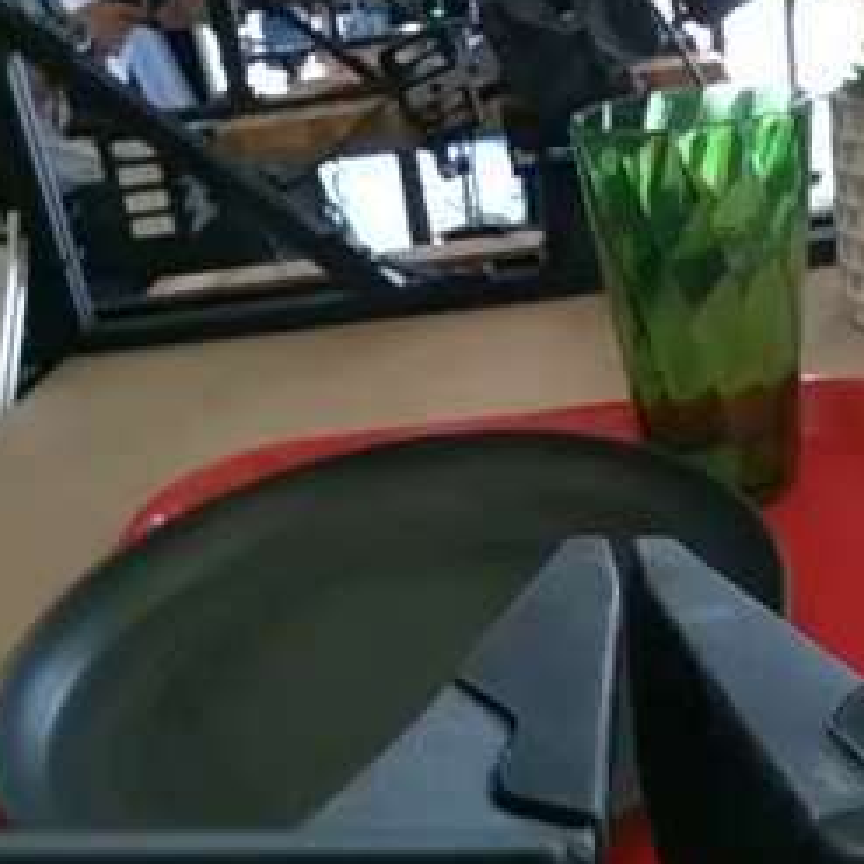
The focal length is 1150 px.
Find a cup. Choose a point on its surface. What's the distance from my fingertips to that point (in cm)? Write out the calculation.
Where the fingertips would meet: at (639, 605), depth ~ 10.9 cm
Cup: at (690, 152), depth ~ 41.5 cm
Ahead = object depth - fingertip depth = 41.5 - 10.9 = 30.6 cm
Right of the fingertips ~ 4.9 cm
Down from the fingertips ~ -11.2 cm
Distance = sqrt(ahead**2 + right**2 + down**2) = sqrt(30.6**2 + 4.9**2 + (-11.2)**2) = 33.0 cm
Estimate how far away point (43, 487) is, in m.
0.595
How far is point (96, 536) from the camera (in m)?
0.533
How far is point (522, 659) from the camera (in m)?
0.079
